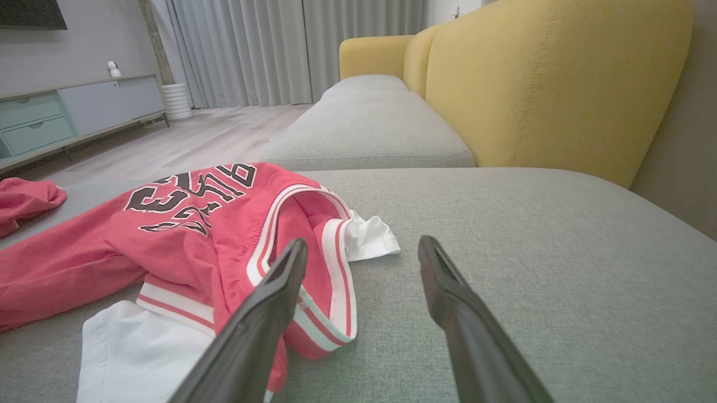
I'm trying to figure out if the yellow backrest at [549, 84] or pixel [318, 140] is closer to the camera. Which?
The yellow backrest at [549, 84].
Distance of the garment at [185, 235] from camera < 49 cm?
Yes.
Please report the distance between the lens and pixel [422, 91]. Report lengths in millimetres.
1595 mm.
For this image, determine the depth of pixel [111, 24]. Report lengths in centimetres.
246.5 cm.
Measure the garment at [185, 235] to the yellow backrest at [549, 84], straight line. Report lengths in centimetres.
63.3 cm.
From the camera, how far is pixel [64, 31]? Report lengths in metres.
2.036 m.
